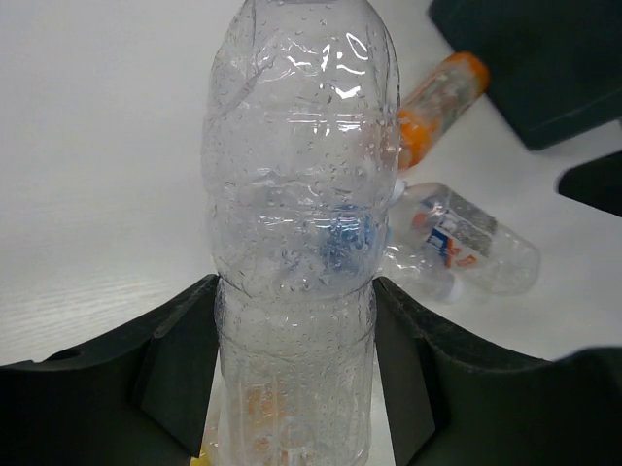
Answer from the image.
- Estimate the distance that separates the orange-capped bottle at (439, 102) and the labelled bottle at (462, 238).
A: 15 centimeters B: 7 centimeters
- A
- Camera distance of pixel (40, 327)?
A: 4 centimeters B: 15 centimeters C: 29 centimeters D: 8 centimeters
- C
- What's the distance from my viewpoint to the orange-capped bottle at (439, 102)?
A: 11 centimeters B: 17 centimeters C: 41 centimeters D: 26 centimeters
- C
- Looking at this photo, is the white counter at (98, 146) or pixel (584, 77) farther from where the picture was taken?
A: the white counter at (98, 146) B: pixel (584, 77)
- B
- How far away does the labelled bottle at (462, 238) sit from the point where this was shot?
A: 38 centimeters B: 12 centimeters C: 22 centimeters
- A
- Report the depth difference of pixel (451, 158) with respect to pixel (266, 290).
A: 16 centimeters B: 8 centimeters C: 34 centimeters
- C
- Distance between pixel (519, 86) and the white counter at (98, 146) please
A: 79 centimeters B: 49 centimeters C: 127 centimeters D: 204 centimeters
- B
